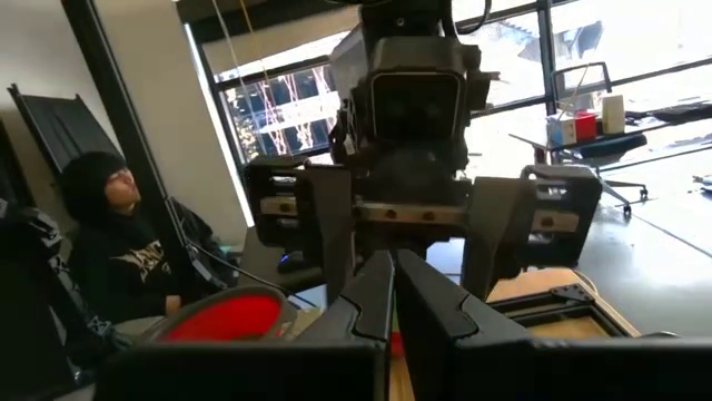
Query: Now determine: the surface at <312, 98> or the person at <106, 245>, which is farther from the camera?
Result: The surface at <312, 98>
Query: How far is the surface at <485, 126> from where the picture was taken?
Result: 349.0 centimeters
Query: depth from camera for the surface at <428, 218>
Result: 19.3 centimeters
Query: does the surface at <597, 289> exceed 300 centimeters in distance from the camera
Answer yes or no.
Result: No
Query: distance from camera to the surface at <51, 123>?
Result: 230.1 centimeters
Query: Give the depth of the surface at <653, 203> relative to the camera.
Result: 278.1 centimeters
